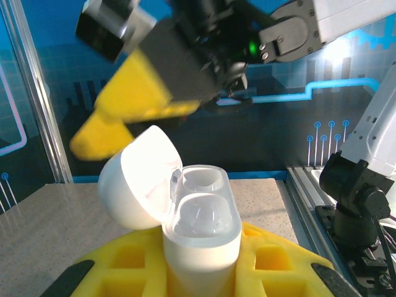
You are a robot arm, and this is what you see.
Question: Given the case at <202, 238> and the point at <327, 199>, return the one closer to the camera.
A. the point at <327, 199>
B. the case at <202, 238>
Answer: B

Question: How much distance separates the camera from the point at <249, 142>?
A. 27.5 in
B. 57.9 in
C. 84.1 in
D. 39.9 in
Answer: A

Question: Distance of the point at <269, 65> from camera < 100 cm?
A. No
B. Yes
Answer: B

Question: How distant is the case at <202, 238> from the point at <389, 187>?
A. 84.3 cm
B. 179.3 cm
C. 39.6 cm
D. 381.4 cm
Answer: C

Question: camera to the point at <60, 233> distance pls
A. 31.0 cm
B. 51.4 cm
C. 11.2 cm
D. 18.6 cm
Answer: B

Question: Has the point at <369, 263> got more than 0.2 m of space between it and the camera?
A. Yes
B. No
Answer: A

